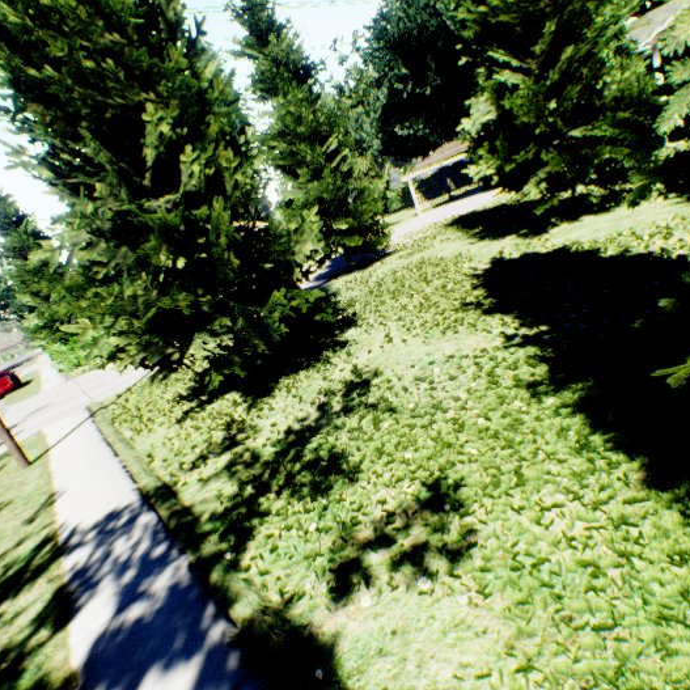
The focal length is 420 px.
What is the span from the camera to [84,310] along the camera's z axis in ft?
22.5

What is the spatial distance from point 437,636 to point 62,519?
615 centimetres

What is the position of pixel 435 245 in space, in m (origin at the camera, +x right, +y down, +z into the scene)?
(3.91, -4.31, 18.32)

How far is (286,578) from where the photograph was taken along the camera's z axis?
3749 mm

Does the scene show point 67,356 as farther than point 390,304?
Yes

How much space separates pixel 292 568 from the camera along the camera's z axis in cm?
382

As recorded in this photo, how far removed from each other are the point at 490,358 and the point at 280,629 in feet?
14.7

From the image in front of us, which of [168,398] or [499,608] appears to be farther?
[168,398]

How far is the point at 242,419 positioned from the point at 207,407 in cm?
207

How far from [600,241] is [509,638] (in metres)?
9.40

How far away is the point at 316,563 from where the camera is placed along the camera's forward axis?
12.1ft

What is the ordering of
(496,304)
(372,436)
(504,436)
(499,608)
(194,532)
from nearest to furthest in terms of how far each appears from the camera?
1. (499,608)
2. (504,436)
3. (194,532)
4. (372,436)
5. (496,304)

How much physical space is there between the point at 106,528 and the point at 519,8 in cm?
1397

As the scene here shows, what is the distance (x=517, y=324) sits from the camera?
7.13 meters

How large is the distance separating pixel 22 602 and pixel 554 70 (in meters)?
14.6

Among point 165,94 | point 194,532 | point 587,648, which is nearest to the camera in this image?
point 587,648

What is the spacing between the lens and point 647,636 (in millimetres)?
2364

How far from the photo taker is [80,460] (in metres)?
8.66

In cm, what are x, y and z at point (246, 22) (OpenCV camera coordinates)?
(-393, -1286, 1660)

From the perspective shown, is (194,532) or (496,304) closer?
(194,532)

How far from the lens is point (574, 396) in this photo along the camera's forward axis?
15.2 feet

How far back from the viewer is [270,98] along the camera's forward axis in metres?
17.6

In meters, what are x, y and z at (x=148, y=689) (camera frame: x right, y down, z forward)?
(-1.46, 2.57, 3.08)
